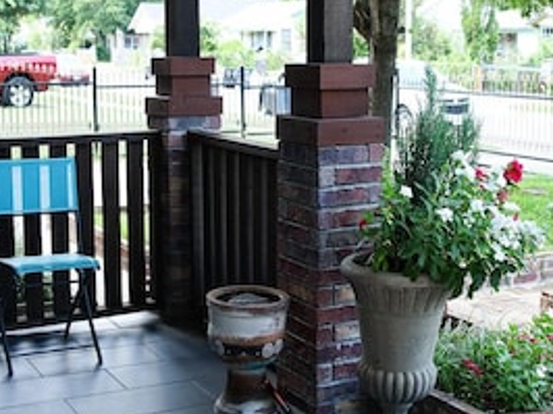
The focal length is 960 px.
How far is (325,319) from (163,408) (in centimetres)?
69

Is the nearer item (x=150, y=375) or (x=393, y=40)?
(x=150, y=375)

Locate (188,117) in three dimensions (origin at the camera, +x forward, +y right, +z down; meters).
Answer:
(4.67, -0.43, -0.44)

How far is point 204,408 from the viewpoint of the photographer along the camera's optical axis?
11.6 feet

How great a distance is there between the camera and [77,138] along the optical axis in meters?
4.52

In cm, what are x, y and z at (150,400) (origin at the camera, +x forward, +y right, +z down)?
(362, -46, 71)

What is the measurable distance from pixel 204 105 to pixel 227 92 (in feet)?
33.4

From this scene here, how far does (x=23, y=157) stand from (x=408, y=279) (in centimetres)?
227

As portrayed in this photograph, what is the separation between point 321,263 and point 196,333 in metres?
1.33

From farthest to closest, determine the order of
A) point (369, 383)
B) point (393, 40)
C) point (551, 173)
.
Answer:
point (551, 173) > point (393, 40) > point (369, 383)

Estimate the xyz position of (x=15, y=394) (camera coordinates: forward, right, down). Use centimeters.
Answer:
(371, -98, 70)

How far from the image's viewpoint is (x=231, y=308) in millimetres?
3255

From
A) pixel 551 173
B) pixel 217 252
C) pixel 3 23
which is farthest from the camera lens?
pixel 3 23

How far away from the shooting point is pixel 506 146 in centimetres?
1210

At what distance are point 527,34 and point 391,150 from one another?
3380cm

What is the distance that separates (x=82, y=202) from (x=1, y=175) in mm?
478

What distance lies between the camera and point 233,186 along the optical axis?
4314mm

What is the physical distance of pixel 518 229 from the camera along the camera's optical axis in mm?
2946

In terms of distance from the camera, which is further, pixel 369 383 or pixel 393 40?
pixel 393 40

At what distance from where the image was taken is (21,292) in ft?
15.1

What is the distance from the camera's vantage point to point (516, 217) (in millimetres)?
3049

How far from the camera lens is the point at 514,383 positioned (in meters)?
3.06

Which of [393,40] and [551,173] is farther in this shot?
[551,173]
